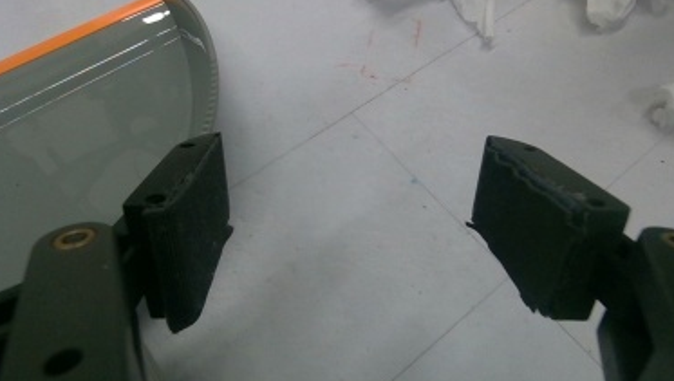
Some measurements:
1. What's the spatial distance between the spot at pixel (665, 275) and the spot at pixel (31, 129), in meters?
0.217
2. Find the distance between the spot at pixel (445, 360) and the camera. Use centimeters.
12.7
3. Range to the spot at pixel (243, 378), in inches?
4.9
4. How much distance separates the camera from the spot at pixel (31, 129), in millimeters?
167
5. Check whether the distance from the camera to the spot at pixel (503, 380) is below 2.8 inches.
no
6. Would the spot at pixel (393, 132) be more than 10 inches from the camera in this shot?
no
